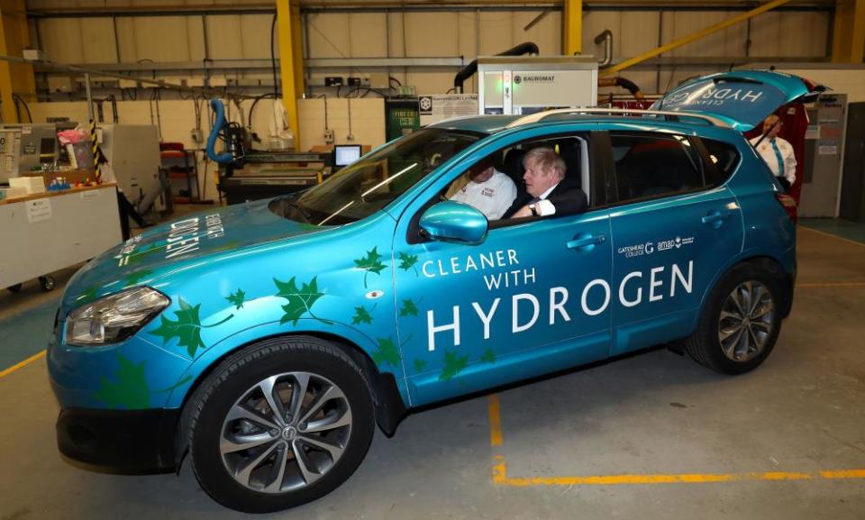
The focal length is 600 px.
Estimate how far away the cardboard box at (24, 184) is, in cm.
612.1
